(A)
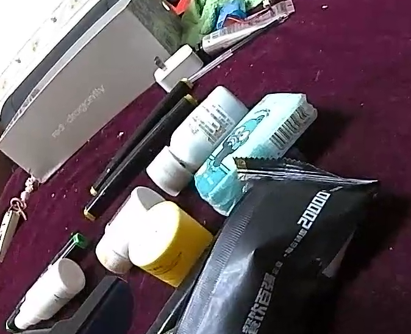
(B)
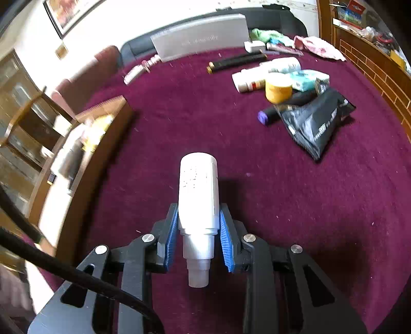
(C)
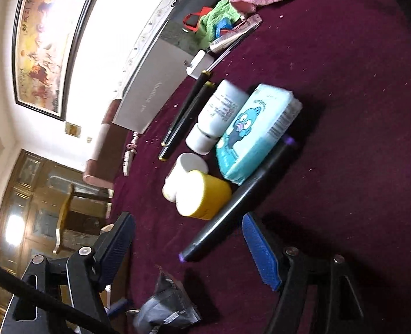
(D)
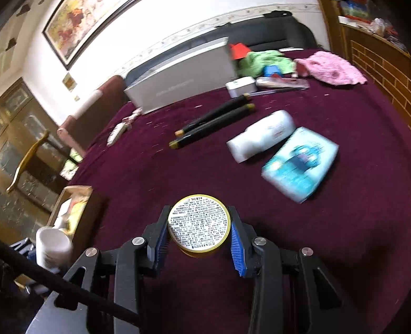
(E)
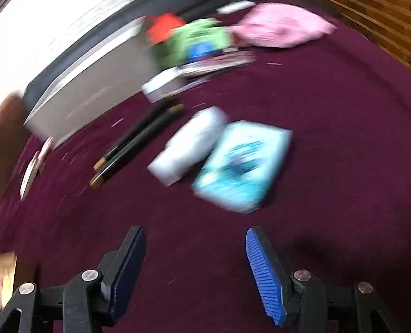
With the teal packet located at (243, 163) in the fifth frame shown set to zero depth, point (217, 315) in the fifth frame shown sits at -4 centimeters.
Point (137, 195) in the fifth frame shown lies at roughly 24 centimeters from the camera.
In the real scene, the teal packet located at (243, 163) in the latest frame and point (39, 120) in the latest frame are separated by 41 centimeters, point to point.
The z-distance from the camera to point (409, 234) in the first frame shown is 14 centimeters.
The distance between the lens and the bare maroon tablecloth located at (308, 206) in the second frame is 12 centimeters.
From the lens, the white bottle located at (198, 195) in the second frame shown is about 10 centimeters away.
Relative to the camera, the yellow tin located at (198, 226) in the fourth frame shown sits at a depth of 10 centimeters.
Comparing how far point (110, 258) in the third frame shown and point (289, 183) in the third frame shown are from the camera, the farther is point (289, 183) in the third frame shown.
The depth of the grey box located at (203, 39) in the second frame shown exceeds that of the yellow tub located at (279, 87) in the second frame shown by 17 centimeters.
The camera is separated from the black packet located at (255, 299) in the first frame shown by 13 centimeters.
